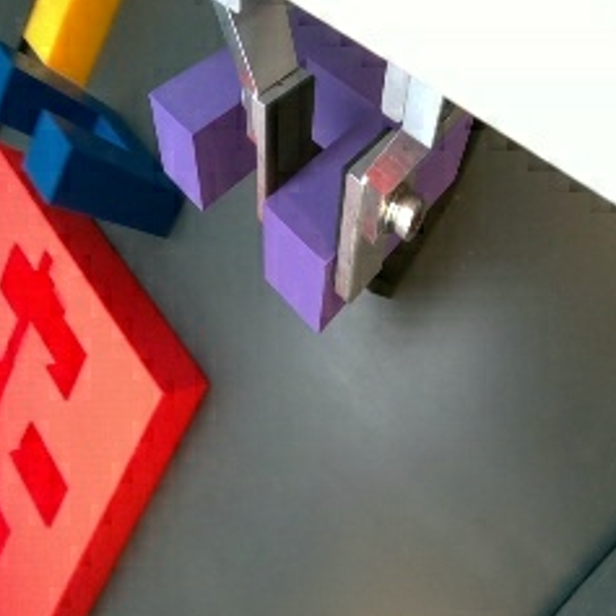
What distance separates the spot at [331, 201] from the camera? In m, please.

0.159

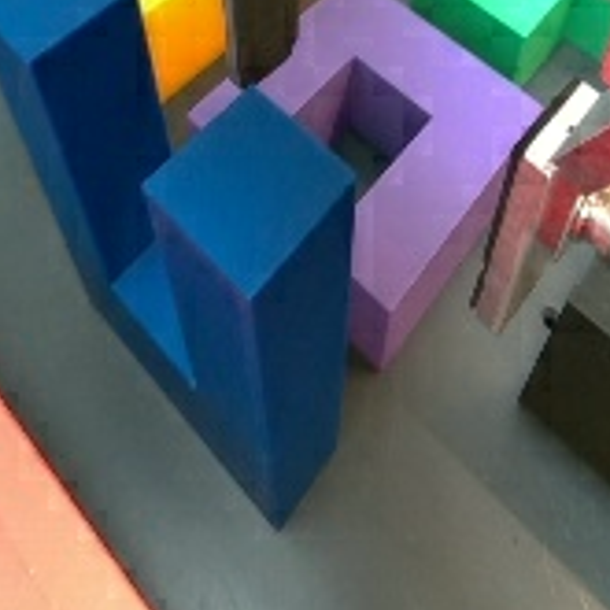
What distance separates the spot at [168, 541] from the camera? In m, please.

0.184

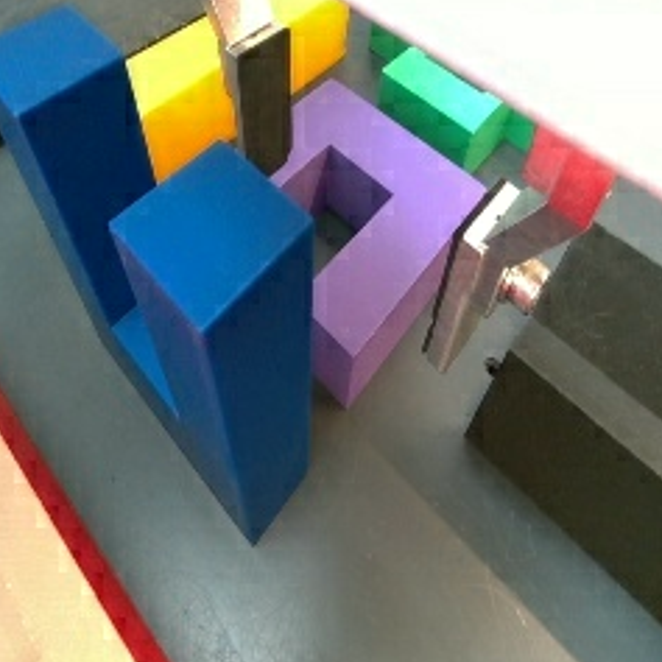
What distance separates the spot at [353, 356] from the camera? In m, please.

0.161

